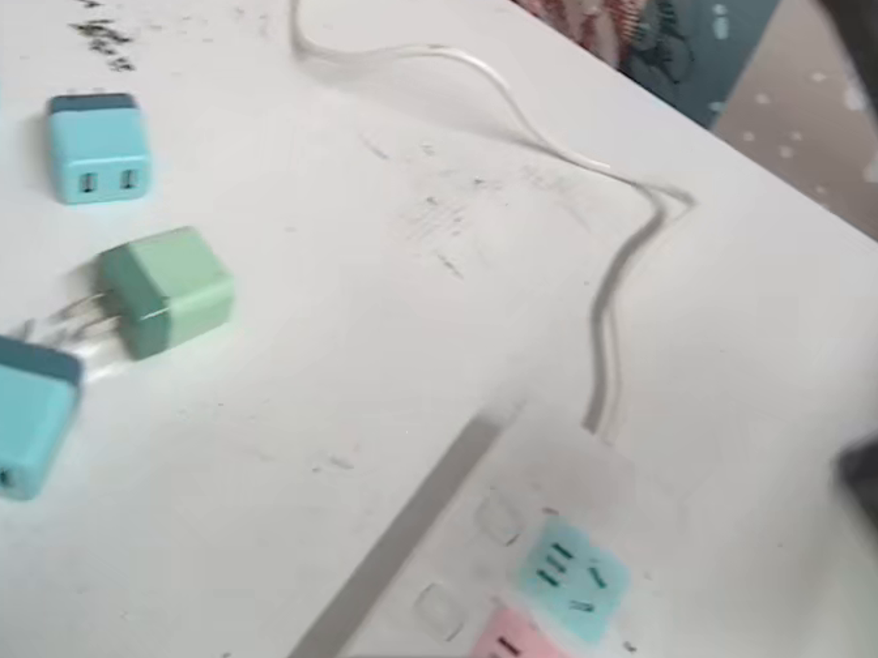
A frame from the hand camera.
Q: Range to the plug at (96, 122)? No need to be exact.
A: 41 centimetres
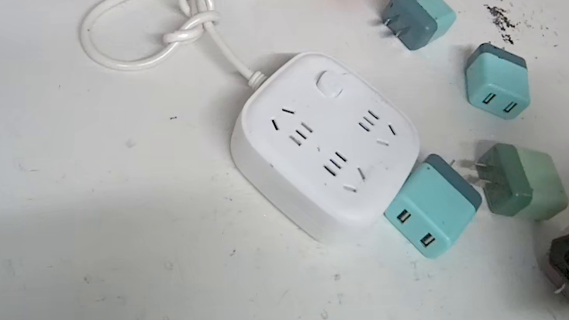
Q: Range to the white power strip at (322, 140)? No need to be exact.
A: 30 centimetres
